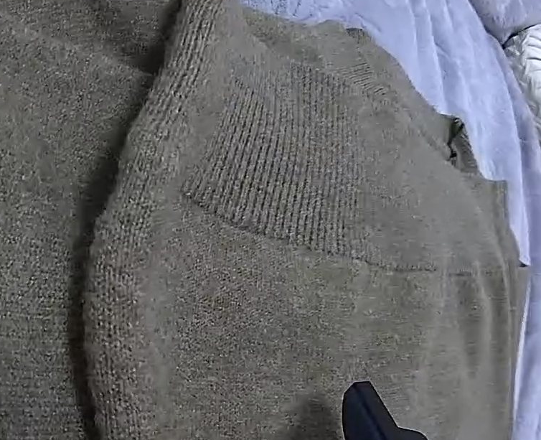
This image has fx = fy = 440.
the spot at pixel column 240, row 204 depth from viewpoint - 12.5 cm.
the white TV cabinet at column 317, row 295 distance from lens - Not in this picture.
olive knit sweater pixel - column 221, row 286
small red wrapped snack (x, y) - Not visible.
